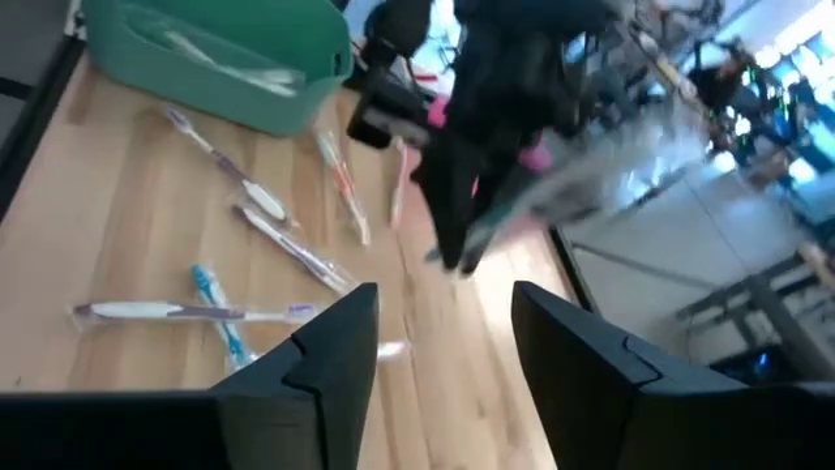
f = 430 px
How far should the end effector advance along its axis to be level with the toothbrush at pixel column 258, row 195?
Looks like 356 mm.
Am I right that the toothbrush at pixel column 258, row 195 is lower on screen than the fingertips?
No.
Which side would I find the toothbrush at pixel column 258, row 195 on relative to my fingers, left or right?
left
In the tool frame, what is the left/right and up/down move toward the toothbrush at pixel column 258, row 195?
It's 184 mm left and 72 mm down in the gripper's frame.
